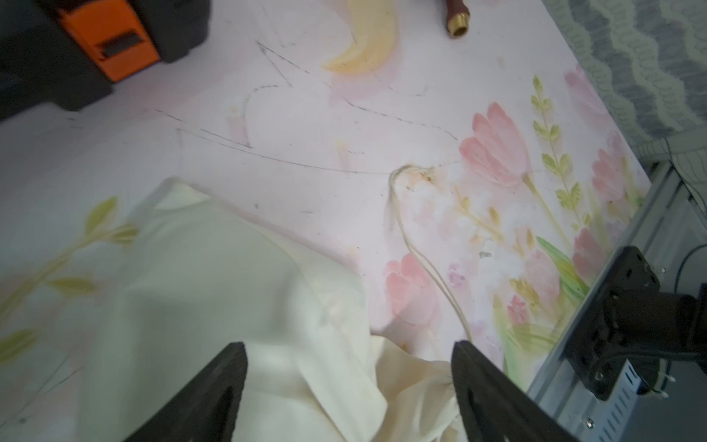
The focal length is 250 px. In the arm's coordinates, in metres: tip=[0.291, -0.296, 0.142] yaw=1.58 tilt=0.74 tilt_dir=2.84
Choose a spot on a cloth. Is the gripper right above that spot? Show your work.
Cloth: pixel (340, 393)
Spot straight below the gripper: (308, 312)
Error right in the picture ≈ 0.015 m
Error up in the picture ≈ -0.041 m
Picture right, in the arm's axes = (cos(yaw), sin(yaw)) = (cos(1.58), sin(1.58)) = (-0.009, 1.000)
Picture up, in the arm's axes = (-sin(yaw), cos(yaw)) = (-1.000, -0.009)
Move = error right · picture right + error up · picture up = 0.015 · (-0.009, 1.000) + (-0.041) · (-1.000, -0.009) = (0.041, 0.015) m
Goal = tip + move = (0.291, -0.296) + (0.041, 0.015) = (0.332, -0.281) m
Distance to move = √(0.041² + 0.015²) = 0.044 m
Lined up (within 0.02 m)? 0.044 ≥ 0.02, so no
